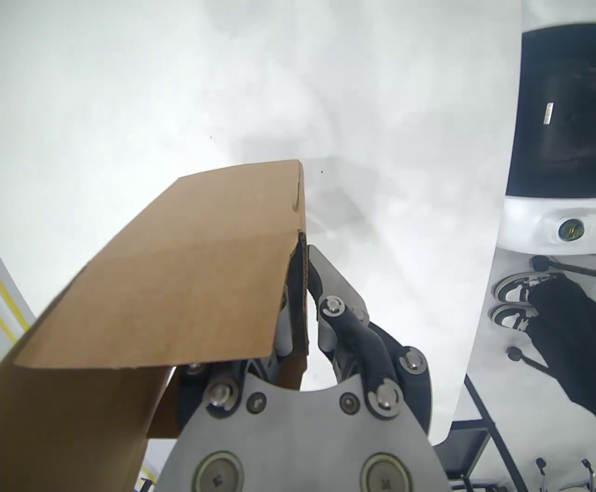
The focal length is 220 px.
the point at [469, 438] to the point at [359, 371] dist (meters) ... 0.82
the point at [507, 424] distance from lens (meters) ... 1.04
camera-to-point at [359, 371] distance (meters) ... 0.07
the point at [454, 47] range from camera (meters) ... 0.14
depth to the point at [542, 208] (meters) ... 0.35
